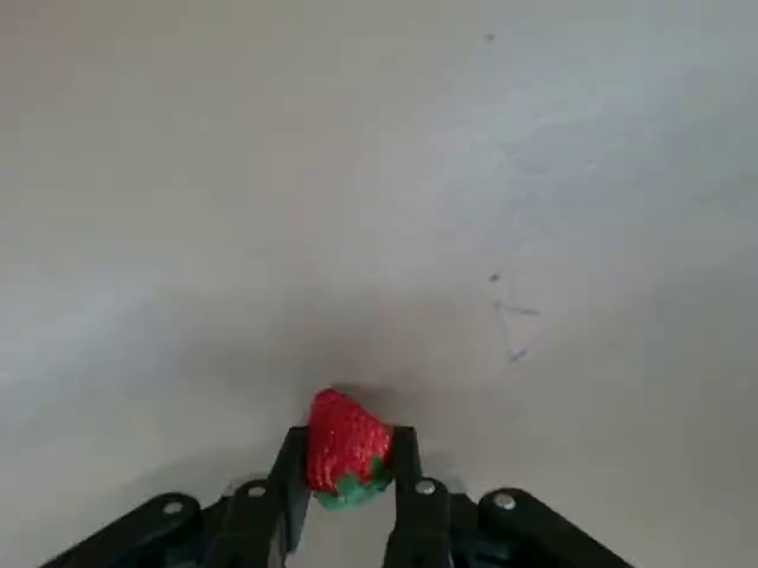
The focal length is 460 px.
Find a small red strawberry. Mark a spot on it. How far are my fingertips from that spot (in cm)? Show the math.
Where the fingertips would meet: pixel (355, 446), depth ≈ 15.6 cm
Small red strawberry: pixel (346, 445), depth ≈ 14.1 cm
Ahead = object depth − fingertip depth = 14.1 − 15.6 = -1.5 cm
Right of the fingertips ≈ -0.2 cm
Down from the fingertips ≈ -0.5 cm
Total distance = √(ahead² + right² + down²) = √((-1.5)² + (-0.2)² + (-0.5)²) = 1.6 cm
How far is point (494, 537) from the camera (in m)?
0.096
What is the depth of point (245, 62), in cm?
15.4
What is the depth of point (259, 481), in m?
0.115
